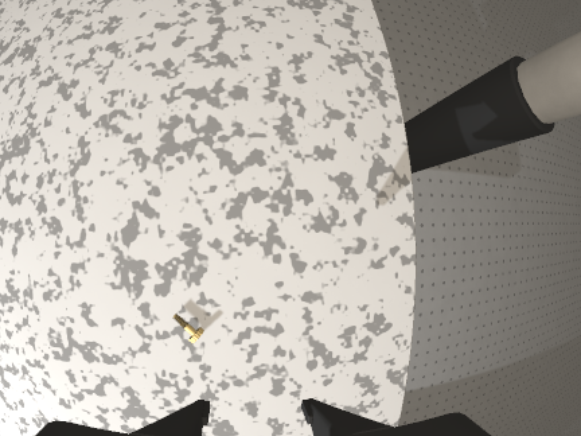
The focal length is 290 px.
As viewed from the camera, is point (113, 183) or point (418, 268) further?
point (418, 268)

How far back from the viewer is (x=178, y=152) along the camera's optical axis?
184mm

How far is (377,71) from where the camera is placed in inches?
8.39

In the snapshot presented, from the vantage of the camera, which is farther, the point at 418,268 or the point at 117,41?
the point at 418,268

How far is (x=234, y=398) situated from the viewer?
18.2 cm

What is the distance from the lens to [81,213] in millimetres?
169

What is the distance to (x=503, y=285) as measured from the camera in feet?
3.257

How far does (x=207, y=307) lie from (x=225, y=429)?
0.103m

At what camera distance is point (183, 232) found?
182mm

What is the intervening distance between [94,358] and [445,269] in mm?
1039

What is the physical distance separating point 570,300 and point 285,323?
1.932 meters

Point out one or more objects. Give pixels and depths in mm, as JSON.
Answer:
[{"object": "bolt", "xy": [190, 329], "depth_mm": 171}]

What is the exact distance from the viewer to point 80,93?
0.563ft

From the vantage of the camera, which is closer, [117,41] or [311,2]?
[117,41]

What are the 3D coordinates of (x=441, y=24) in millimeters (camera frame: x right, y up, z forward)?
(697, 862, 1008)

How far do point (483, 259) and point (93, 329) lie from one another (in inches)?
47.44

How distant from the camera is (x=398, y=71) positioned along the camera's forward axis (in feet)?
3.082

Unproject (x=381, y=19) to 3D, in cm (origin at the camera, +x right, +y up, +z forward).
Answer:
(38.0, 77.7, 94.7)
